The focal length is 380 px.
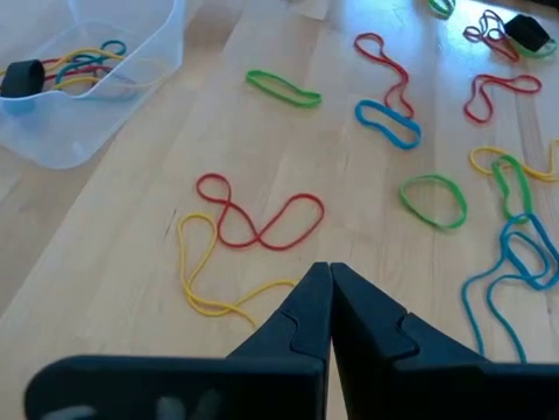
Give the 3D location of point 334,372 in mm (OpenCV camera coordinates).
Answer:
(36, 106, 243)

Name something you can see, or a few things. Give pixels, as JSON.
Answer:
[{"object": "red band", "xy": [257, 237]}, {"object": "yellow band", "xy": [190, 289]}]

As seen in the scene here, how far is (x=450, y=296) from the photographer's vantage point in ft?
0.933

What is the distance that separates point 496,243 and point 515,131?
15.1cm

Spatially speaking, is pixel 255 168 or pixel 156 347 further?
pixel 255 168

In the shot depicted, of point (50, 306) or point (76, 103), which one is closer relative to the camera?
point (50, 306)

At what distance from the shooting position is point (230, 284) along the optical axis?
266mm

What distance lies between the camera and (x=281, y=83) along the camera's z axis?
38.3cm

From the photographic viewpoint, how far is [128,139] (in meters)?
0.321

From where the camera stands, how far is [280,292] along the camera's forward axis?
0.268 meters

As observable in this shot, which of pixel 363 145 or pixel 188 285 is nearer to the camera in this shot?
pixel 188 285

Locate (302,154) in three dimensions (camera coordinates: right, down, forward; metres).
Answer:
(0.020, -0.049, 0.338)

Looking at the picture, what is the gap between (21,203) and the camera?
278 mm

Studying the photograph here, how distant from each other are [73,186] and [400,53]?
371mm

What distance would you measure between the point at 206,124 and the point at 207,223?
10.2 cm

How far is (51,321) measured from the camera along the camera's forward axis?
238 mm

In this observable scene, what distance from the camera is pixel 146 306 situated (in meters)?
0.251

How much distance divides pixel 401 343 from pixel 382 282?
0.759 feet
